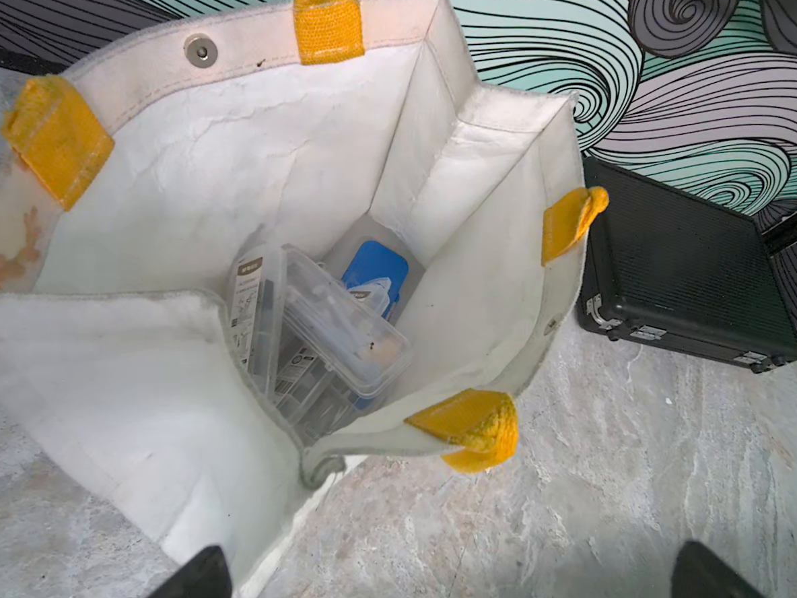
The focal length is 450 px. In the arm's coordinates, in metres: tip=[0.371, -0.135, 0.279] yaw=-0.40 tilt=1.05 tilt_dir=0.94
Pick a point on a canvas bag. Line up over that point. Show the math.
Canvas bag: pixel (233, 168)
Spot straight below the gripper: (304, 581)
Gap right in the image ≈ -0.090 m
Gap up in the image ≈ 0.198 m
Image right, in the arm's axes = (cos(yaw), sin(yaw)) = (cos(-0.40), sin(-0.40)) = (0.921, -0.389)
Image up, in the arm's axes = (-sin(yaw), cos(yaw)) = (0.389, 0.921)
Move = gap right × image right + gap up × image up = -0.090 × (0.921, -0.389) + 0.198 × (0.389, 0.921) = (-0.006, 0.217) m
Goal = tip + move = (0.371, -0.135) + (-0.006, 0.217) = (0.365, 0.082) m
Length of the move = √((-0.006)² + 0.217²) = 0.217 m
Lined up before the move (within 0.02 m)? 0.217 ≥ 0.02, so no
